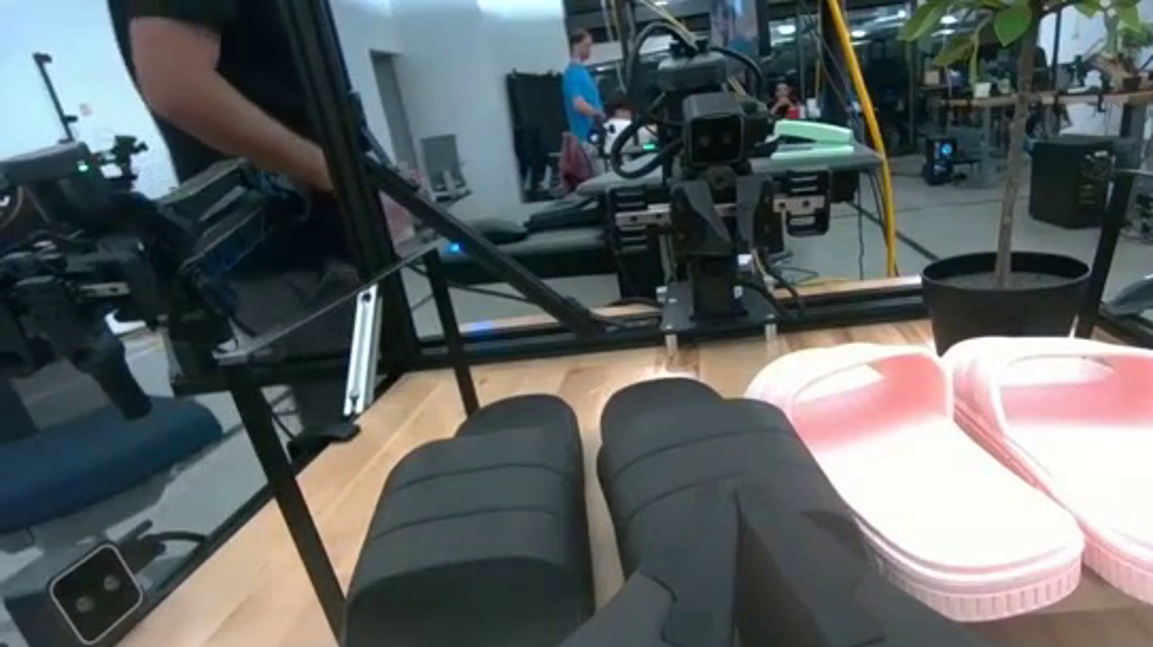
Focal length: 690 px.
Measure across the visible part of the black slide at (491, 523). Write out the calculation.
Actual span ~ 8.9 cm
Edges: (372, 523), (584, 523)
Span in the image = 584 - 372 = 212 px
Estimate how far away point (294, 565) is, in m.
0.445
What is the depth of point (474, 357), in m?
0.795
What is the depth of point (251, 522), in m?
0.508
